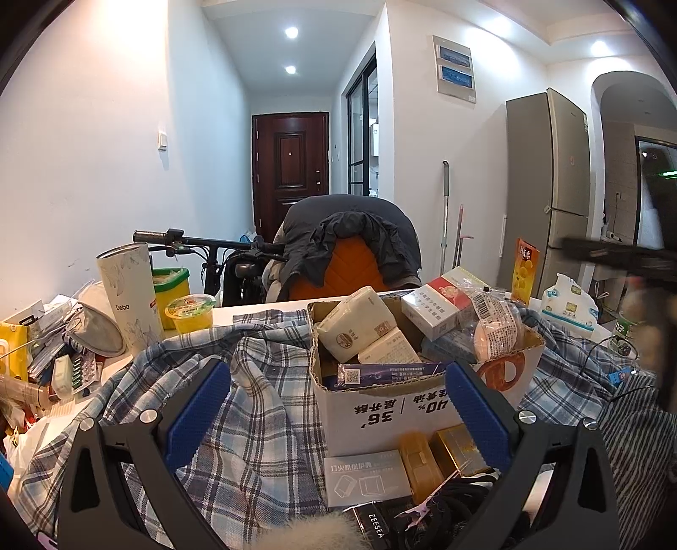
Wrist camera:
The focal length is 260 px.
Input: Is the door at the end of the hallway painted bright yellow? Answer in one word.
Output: No
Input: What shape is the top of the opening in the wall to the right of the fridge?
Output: A rounded arch
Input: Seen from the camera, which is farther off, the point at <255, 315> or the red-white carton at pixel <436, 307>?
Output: The point at <255, 315>
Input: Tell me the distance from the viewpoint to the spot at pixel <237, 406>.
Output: ~0.235 meters
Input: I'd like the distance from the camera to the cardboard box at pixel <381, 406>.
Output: ~0.168 meters
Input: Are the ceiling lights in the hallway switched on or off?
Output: Switched on
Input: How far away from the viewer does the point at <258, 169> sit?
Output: ~3.628 meters
